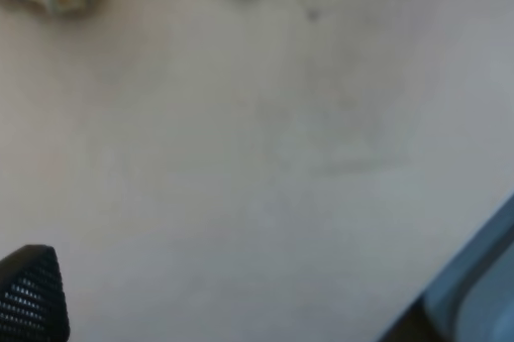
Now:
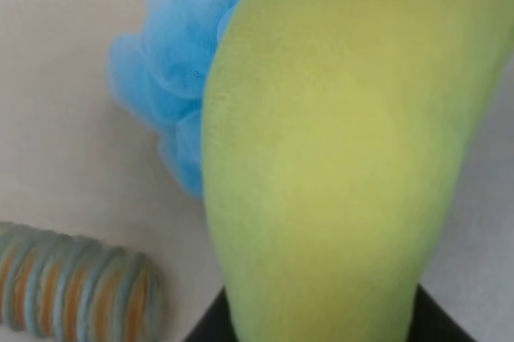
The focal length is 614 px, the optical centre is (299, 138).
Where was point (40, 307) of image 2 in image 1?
out of view
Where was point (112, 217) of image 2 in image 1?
out of view
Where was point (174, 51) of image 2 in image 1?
out of view
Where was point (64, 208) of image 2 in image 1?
out of view
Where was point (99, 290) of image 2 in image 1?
out of view
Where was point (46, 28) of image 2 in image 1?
out of view
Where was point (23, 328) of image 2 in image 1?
out of view
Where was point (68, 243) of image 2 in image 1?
out of view
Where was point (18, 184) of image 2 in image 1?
out of view
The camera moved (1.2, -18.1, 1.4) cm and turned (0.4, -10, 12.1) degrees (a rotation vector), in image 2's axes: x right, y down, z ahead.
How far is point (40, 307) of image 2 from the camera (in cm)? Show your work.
Match in image 1: out of view, so can't triangulate
Depth ~ 36.2 cm
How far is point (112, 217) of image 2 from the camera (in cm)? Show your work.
Match in image 1: out of view, so can't triangulate
Depth ~ 39.8 cm
